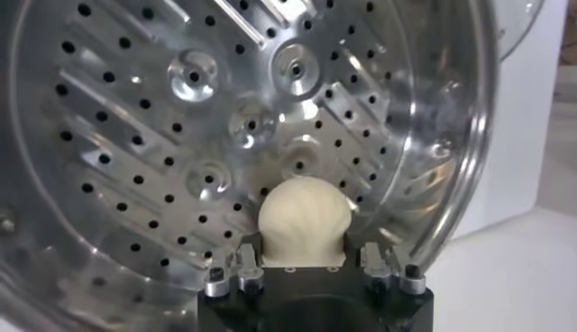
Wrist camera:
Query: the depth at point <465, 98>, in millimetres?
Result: about 206 mm
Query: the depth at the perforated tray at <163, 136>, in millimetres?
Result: about 202 mm
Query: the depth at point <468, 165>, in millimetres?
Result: about 211 mm
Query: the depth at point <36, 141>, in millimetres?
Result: about 174 mm
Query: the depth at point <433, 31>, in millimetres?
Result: about 208 mm
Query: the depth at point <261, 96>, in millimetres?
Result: about 215 mm
